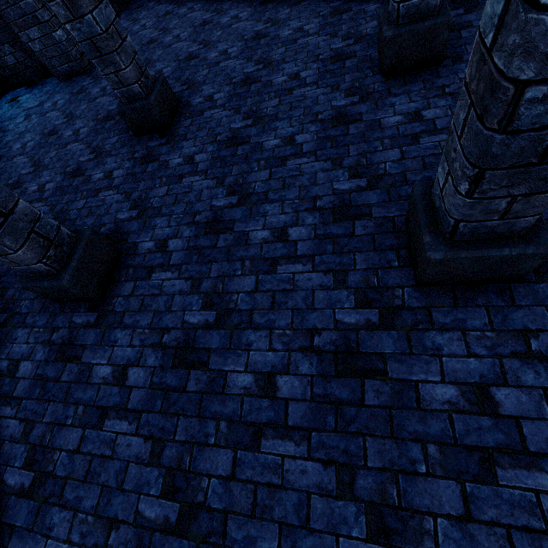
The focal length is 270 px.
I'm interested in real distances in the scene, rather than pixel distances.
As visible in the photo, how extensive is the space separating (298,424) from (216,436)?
673mm

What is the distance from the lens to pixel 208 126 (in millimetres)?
4301

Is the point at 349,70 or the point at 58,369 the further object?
the point at 349,70

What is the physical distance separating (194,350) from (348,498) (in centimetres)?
164

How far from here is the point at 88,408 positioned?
2600 mm

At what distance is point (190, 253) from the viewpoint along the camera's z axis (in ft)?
10.4

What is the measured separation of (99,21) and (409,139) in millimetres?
4088

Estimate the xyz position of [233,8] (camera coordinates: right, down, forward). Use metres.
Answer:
(-0.94, -6.15, 6.34)

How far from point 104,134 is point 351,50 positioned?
179 inches

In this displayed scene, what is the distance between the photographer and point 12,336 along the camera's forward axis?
3324 mm

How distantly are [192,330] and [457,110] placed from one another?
8.49ft

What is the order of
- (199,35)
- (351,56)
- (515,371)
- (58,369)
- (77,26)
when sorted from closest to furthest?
(515,371), (58,369), (77,26), (351,56), (199,35)

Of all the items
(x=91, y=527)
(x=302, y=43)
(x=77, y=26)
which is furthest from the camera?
(x=302, y=43)

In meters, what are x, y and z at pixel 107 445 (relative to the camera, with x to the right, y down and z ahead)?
(-1.45, 1.49, 2.38)

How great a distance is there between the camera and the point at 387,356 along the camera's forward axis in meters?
2.11

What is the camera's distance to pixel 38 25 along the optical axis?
20.2ft

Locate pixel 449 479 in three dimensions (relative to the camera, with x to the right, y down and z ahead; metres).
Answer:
(1.09, 1.27, 1.69)

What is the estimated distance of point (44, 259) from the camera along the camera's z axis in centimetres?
269

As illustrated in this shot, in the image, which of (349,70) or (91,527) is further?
(349,70)

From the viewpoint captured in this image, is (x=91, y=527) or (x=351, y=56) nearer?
(x=91, y=527)

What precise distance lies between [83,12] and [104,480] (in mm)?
5089

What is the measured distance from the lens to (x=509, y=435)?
1.71 meters

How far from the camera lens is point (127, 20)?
8203mm
